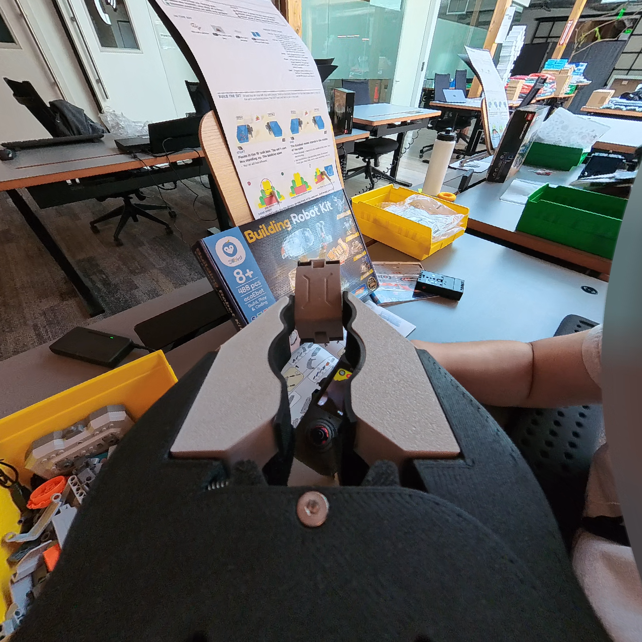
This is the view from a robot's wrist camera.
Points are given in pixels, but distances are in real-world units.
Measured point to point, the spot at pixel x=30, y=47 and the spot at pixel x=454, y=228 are 4.362 meters apart.
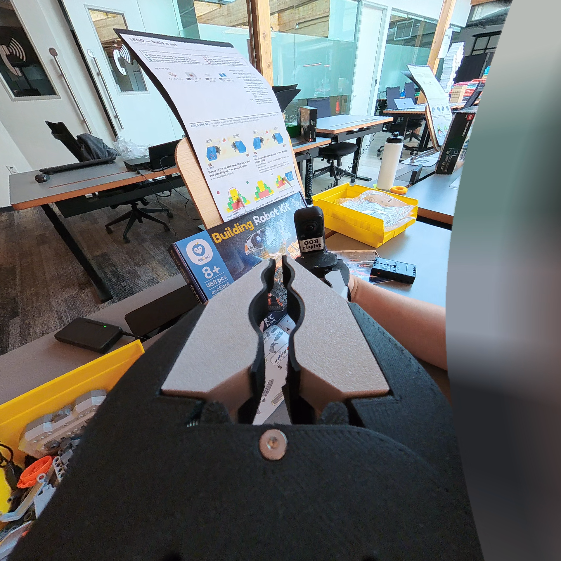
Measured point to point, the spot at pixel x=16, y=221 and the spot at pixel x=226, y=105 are 3.914 meters apart.
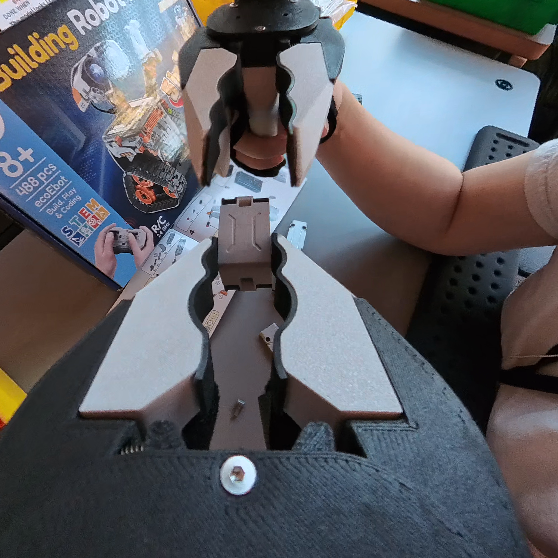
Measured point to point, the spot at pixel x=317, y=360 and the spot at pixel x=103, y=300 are 0.354 meters apart.
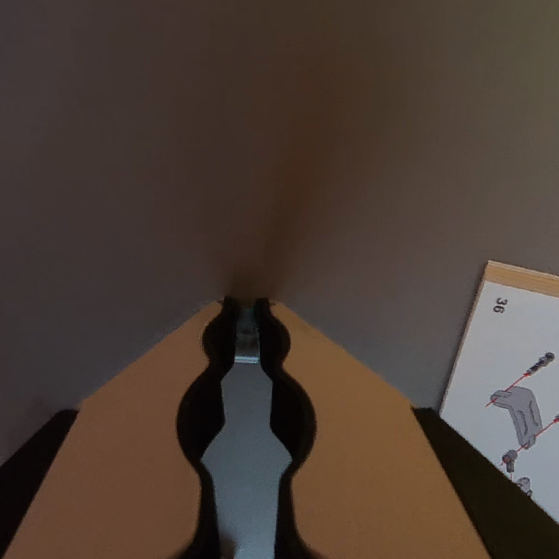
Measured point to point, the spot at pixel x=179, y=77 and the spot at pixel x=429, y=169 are 0.069 meters apart.
